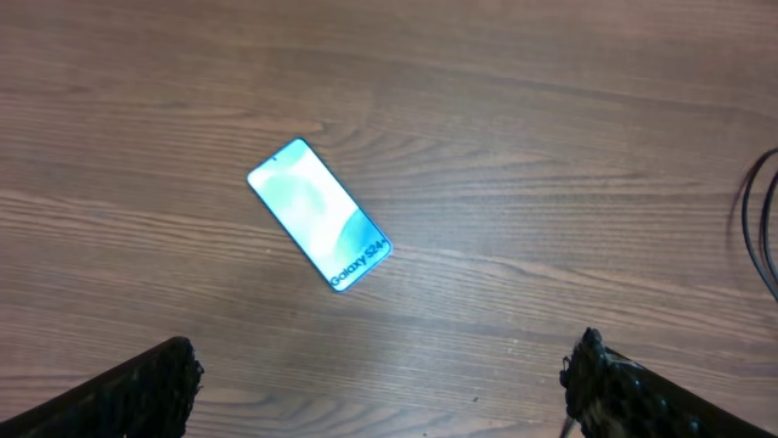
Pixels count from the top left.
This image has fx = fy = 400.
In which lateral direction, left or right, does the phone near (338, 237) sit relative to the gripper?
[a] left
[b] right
a

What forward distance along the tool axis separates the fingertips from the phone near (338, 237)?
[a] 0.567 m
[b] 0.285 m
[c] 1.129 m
b

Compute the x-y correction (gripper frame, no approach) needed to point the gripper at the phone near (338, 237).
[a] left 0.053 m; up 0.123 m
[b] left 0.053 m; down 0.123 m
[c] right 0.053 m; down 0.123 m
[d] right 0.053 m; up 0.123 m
b

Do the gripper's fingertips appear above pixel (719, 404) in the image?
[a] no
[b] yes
b

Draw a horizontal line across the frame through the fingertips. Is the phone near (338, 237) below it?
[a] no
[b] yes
a

